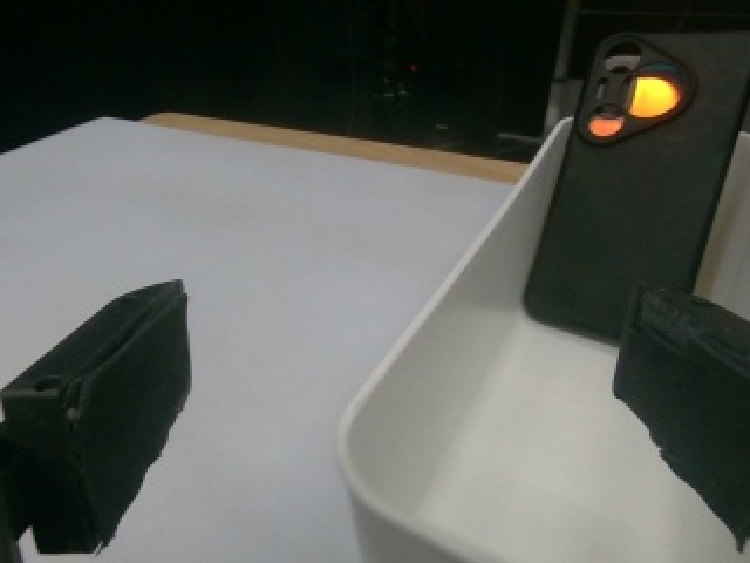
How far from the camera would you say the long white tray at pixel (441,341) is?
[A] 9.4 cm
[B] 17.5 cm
B
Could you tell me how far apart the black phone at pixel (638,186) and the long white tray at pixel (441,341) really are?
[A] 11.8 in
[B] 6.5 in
B
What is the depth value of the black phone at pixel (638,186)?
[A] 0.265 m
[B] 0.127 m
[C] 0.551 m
A
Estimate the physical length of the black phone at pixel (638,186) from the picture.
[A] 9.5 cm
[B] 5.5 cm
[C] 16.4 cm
C
